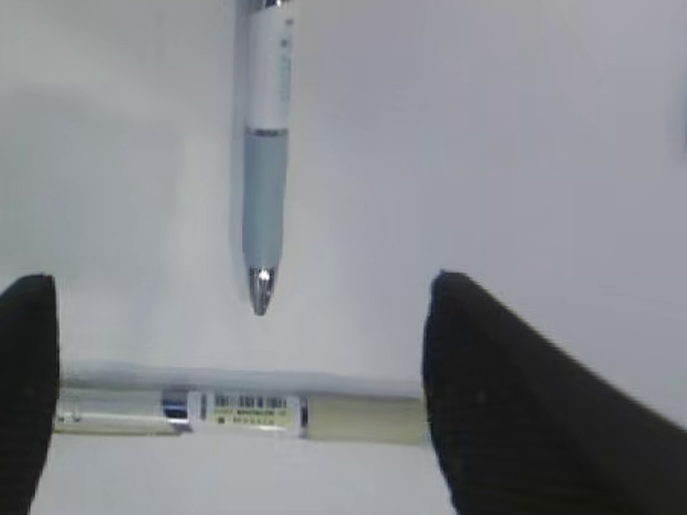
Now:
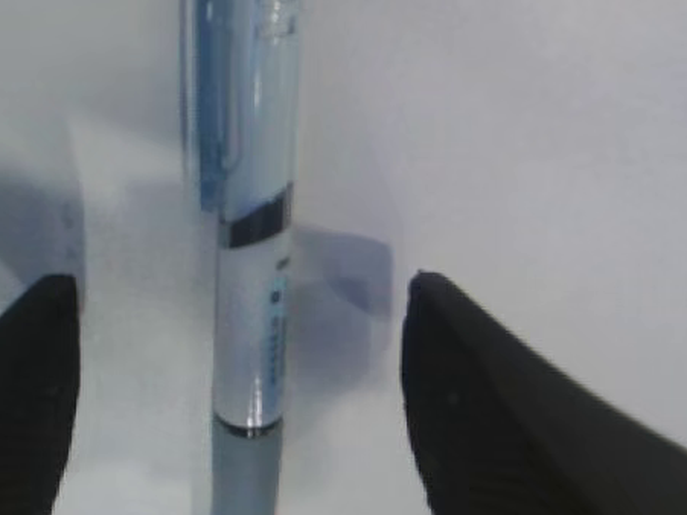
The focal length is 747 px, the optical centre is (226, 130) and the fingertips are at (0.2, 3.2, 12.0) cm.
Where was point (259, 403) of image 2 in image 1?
[272, 111]
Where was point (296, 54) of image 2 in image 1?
out of view
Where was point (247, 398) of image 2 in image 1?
[265, 109]
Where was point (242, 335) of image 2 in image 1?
[262, 66]
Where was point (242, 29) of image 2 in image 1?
out of view
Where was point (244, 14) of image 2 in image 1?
out of view
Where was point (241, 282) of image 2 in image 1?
[262, 33]
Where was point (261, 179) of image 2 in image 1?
out of view
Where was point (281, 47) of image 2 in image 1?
out of view
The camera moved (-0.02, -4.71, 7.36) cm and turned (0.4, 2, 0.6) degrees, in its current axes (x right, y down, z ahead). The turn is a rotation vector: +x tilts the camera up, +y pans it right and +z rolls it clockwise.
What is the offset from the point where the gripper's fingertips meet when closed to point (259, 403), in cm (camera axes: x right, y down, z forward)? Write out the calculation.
In image 1: (272, 111)
Lens distortion: small
Corrected for the turn = (272, 111) rotated by (-0.4, -2, -0.6) degrees = (246, 116)
Shift in y = 116 − 403 = -287 px
Pixels from centre = 116 − 130 = -14 px
Depth = (focal length × move down − pixels from centre × move ahead) ÷ shift = (747 × (-4.71) − (-14) × 7.36) ÷ (-287) = (-3518.37 − (-103.04)) ÷ (-287) = -3415.33 ÷ (-287) = 11.9 cm
Right of the camera = (x − centre x) × depth ÷ focal length = (259 − 226) × 11.9 ÷ 747 = 0.5 cm
Down from the camera = (y − centre y) × depth ÷ focal length = (403 − 130) × 11.9 ÷ 747 = 4.3 cm
Offset = (right, down, depth) − fingertips = (0.5, 4.3, 11.9) − (0.2, 3.2, 12.0) = (0.3, 1.1, -0.1) cm
Between the fingers? maybe
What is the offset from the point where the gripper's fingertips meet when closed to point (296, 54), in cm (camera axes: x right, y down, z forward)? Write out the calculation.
In image 1: out of view, so can't triangulate
Depth ≈ 11.1 cm
Right of the camera = (x − centre x) × depth ÷ focal length = (296 − 226) × 11.1 ÷ 747 = 1.0 cm
Down from the camera = (y − centre y) × depth ÷ focal length = (54 − 130) × 11.1 ÷ 747 = -1.1 cm
Offset = (right, down, depth) − fingertips = (1.0, -1.1, 11.1) − (0.2, 3.2, 12.0) = (0.8, -4.3, -0.9) cm
Between the fingers? no
